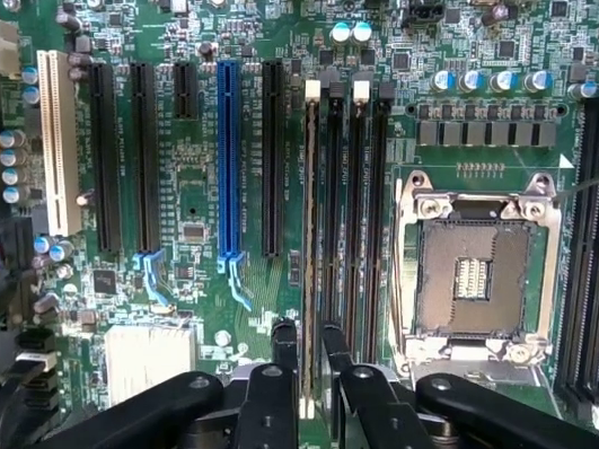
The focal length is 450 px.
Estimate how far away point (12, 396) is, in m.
0.213
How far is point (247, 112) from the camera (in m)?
0.209
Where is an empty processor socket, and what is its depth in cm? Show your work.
Pixel: (469, 271)
Edges: (469, 336), (476, 221)
Size in pixels = sqrt((476 - 469)**2 + (336 - 221)**2) = 115 px
Actual size ~ 5.7 cm
Depth = focal length * actual size / size in pixels = 450 * 5.7 / 115 = 22.3 cm
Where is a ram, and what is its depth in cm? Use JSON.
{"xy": [311, 260], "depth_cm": 21.6}
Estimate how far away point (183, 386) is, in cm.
9.9
